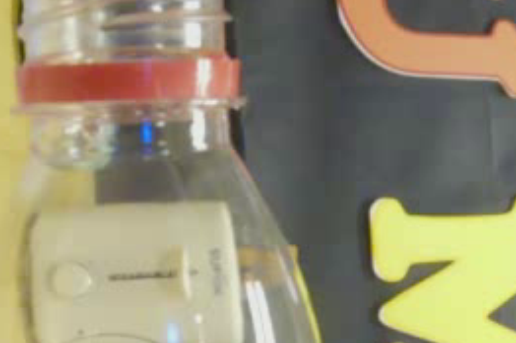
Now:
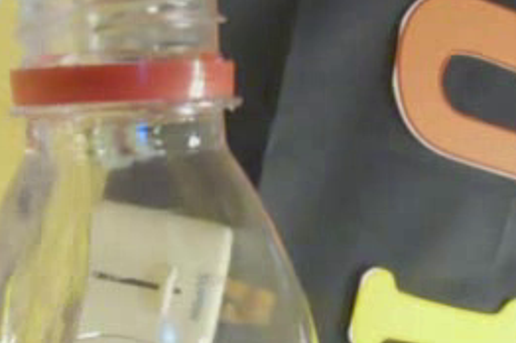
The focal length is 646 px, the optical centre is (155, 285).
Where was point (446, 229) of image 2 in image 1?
[435, 144]
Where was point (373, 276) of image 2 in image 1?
[380, 207]
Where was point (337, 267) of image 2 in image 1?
[346, 206]
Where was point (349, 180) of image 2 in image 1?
[329, 122]
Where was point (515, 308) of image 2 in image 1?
out of view
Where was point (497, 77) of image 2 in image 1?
out of view
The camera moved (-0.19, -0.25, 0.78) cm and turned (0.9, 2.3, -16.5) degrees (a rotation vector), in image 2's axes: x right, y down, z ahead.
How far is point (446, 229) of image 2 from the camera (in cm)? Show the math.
In image 1: (435, 144)
Lens distortion: too large to triangulate
Estimated depth ≈ 83.5 cm
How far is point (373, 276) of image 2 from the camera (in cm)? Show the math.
In image 1: (380, 207)
Lens distortion: too large to triangulate
Estimated depth ≈ 82.9 cm
